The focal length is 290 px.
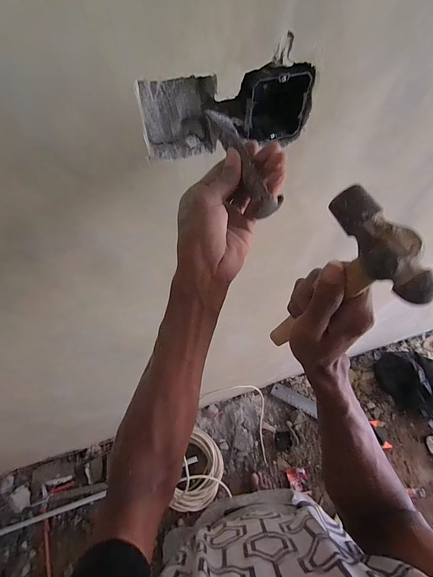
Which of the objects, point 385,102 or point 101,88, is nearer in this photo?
point 101,88

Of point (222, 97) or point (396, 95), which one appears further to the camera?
point (396, 95)

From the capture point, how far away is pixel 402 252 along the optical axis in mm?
173

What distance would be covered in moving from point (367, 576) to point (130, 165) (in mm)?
435

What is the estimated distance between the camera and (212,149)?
32.6cm

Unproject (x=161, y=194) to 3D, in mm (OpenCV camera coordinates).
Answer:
(-66, -115, 348)

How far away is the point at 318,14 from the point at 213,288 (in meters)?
0.256

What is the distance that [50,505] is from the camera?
3.816 ft

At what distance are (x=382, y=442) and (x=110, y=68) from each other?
5.318ft

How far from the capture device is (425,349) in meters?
1.529

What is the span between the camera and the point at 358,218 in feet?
0.616

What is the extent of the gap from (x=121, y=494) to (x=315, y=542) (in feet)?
0.695

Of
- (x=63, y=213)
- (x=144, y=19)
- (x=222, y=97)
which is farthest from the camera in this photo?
(x=63, y=213)

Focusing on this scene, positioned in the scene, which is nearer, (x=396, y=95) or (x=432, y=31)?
(x=432, y=31)

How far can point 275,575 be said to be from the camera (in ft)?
0.884

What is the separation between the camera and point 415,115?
367mm

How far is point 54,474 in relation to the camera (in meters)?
1.200

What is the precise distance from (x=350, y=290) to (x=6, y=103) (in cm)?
32.3

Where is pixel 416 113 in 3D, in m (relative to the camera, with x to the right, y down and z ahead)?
(0.255, -0.223, 0.364)

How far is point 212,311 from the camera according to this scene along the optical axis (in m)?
0.275

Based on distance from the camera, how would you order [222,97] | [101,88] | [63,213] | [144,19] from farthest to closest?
[63,213] > [222,97] > [101,88] > [144,19]

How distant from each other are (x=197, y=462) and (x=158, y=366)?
1.119 meters

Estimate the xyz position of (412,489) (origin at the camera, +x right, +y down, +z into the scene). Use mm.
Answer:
(827, 851, 1210)
